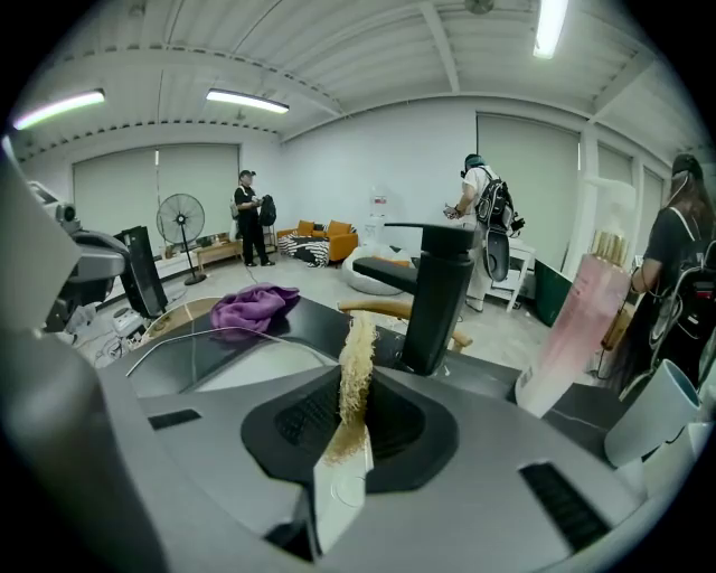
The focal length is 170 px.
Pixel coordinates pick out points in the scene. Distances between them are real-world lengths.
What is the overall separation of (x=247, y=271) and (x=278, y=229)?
171.4 cm

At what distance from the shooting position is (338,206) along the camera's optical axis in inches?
120.09

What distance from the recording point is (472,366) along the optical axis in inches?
7.70

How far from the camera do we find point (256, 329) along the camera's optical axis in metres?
0.254

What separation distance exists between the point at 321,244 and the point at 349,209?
0.829m

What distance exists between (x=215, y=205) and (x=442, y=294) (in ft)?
14.540

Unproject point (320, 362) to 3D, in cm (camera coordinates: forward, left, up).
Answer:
(22.3, 5.3, -11.1)

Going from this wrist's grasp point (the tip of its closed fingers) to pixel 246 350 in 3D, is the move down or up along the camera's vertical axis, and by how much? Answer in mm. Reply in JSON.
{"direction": "down", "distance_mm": 50}

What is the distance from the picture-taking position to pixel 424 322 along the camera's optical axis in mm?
169

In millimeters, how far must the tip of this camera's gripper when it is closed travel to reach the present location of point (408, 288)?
105

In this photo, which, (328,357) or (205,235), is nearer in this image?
(328,357)

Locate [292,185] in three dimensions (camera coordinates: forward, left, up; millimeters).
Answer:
(3508, 1555, 2334)

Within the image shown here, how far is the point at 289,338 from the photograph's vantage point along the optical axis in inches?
9.98

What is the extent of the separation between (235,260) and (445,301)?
413.4 centimetres

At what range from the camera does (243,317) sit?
25.2 centimetres

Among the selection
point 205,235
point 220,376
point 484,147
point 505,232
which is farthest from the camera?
point 205,235

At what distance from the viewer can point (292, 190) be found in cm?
357.0

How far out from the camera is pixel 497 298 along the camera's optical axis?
6.345 ft

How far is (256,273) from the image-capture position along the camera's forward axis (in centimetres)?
257.5

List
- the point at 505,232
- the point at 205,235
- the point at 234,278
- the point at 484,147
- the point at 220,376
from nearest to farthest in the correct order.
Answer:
the point at 220,376 < the point at 505,232 < the point at 484,147 < the point at 234,278 < the point at 205,235

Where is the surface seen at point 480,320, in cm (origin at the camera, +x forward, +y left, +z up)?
(155.1, -130.7, -39.5)

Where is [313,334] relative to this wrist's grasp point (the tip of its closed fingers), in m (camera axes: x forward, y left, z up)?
(0.160, 0.066, -0.030)

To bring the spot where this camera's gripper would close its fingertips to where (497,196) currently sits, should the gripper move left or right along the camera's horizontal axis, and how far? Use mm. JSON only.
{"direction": "right", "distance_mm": 1138}

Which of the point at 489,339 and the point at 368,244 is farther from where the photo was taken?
the point at 368,244

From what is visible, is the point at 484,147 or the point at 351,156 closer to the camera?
the point at 484,147

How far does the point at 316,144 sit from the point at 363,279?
3.054m

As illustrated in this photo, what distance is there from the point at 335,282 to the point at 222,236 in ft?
9.873
